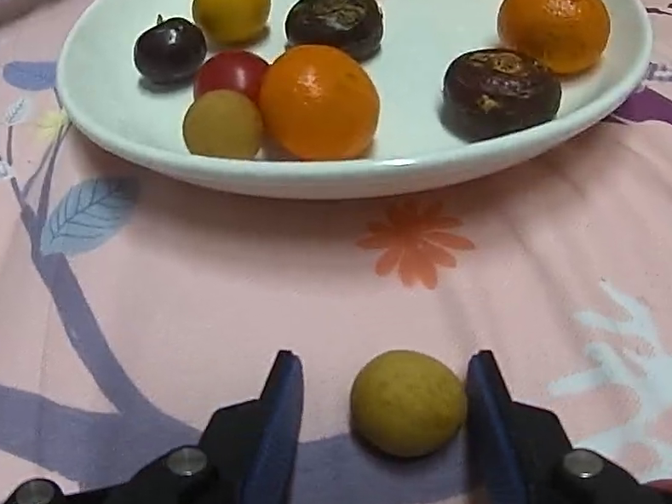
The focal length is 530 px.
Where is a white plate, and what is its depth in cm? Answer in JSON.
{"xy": [432, 22], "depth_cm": 23.5}
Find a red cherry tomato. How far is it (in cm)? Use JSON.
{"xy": [238, 72], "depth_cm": 16.0}
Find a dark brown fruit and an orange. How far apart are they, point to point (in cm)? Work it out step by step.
Dark brown fruit: pixel (498, 91), depth ≈ 15.9 cm
Orange: pixel (318, 103), depth ≈ 14.5 cm
Gap across the image ≈ 5.5 cm
Depth gap = 15.9 - 14.5 = 1.4 cm
Total distance = sqrt(gap across the image^2 + depth gap^2) = sqrt(5.5^2 + 1.4^2) = 5.7 cm
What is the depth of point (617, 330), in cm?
13.5
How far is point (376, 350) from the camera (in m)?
0.13
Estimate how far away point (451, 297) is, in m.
0.14
